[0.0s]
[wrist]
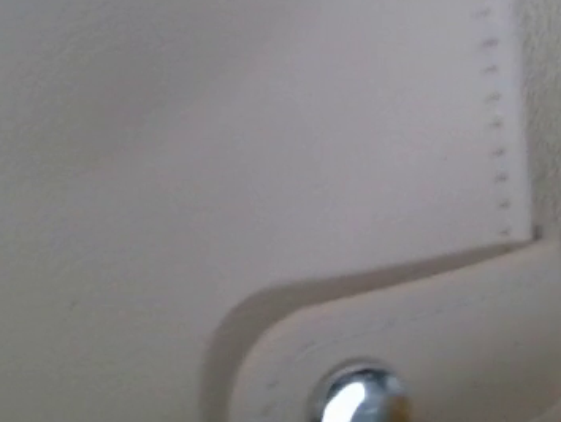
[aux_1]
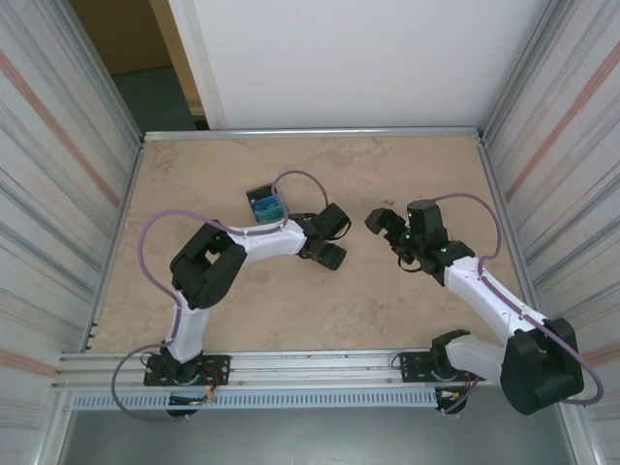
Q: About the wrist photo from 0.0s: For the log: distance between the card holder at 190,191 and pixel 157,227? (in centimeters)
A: 0.5cm.
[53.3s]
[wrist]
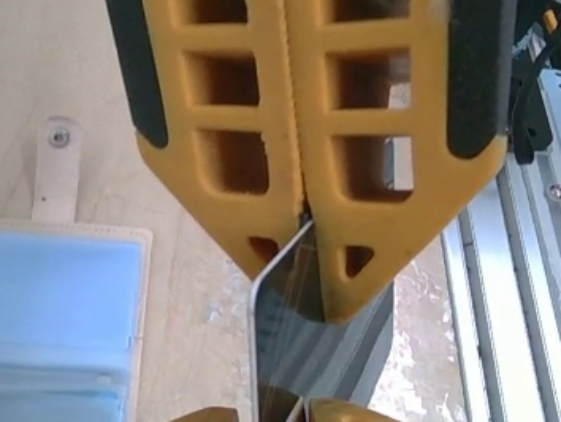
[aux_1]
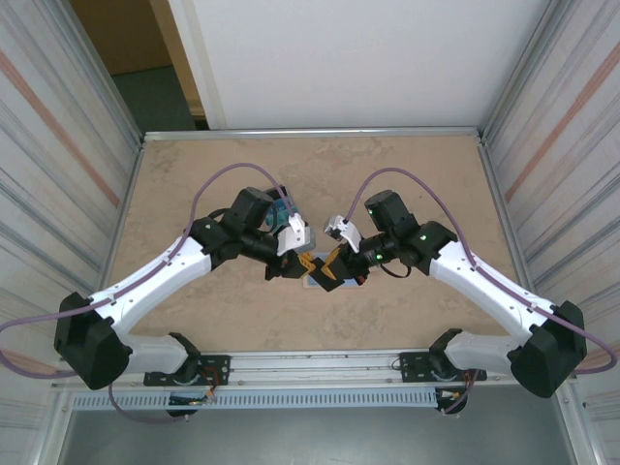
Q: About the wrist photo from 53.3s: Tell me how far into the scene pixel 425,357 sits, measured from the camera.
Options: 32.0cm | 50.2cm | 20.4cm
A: 32.0cm
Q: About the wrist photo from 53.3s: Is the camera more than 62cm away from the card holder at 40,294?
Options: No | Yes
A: No
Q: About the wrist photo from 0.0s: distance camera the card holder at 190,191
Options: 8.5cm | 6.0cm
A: 6.0cm
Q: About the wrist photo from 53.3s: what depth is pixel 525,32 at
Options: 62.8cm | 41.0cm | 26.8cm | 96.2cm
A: 41.0cm
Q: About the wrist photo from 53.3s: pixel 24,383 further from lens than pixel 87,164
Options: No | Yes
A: No
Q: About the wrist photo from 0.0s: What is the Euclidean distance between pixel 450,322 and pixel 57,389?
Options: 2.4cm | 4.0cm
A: 4.0cm
